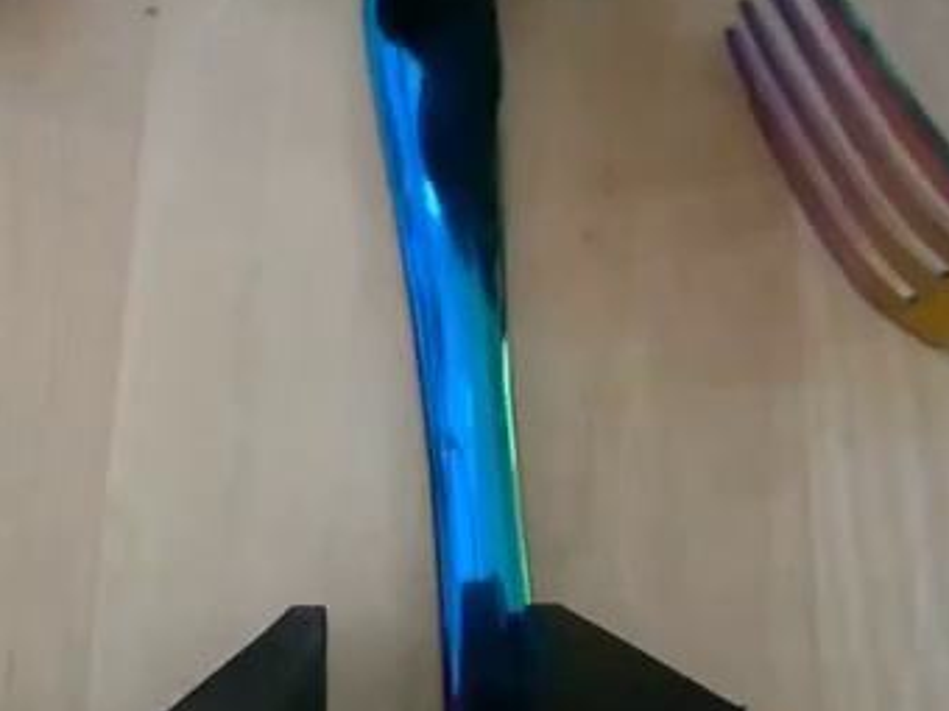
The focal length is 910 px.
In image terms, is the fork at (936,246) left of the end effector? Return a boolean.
False
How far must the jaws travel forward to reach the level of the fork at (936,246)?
Approx. 0.016 metres.
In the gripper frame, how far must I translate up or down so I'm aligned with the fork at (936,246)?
0.046 metres up.
